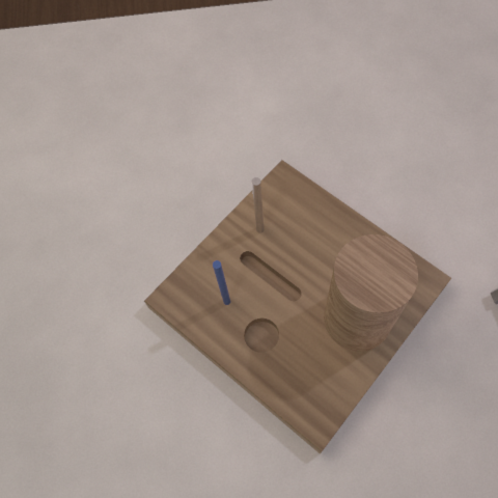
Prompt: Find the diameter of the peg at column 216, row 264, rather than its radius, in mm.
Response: 4

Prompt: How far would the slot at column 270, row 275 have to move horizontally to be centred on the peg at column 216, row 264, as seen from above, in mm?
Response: 29

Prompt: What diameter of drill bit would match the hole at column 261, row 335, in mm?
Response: 20

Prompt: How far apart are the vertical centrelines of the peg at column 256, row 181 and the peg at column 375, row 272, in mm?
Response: 78

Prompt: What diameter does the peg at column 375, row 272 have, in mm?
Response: 38

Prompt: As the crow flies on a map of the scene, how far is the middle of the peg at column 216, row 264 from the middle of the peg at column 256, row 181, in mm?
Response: 49

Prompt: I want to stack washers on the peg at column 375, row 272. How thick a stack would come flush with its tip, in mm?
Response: 68

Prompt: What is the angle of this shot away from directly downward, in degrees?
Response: 25

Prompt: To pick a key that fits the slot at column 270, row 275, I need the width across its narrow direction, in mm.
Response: 9

